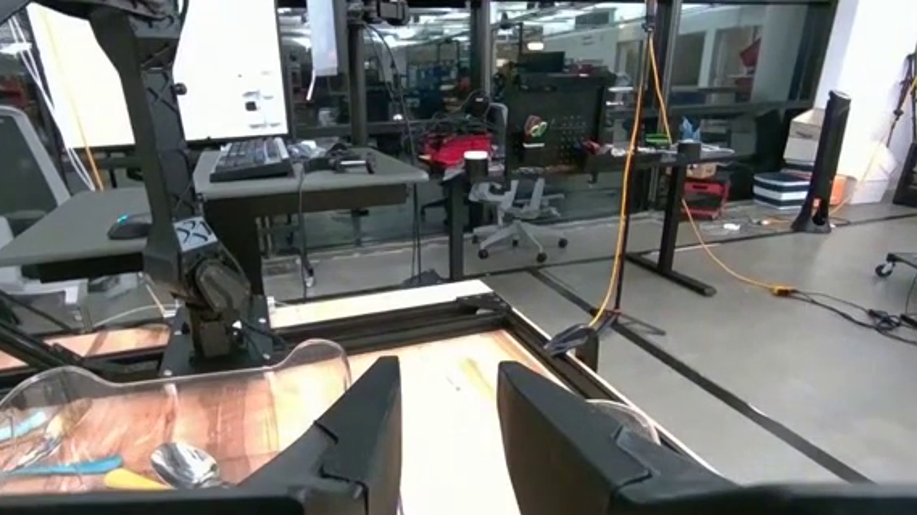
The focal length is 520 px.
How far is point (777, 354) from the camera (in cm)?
223.6
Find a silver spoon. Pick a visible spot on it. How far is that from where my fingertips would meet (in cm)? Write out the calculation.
Where the fingertips would meet: pixel (463, 376), depth ~ 10.9 cm
Silver spoon: pixel (186, 467), depth ~ 44.1 cm
Ahead = object depth - fingertip depth = 44.1 - 10.9 = 33.2 cm
Right of the fingertips ~ -20.5 cm
Down from the fingertips ~ 13.5 cm
Total distance = sqrt(ahead**2 + right**2 + down**2) = sqrt(33.2**2 + (-20.5)**2 + 13.5**2) = 41.3 cm
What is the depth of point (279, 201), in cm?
94.7
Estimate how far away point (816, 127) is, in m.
4.218
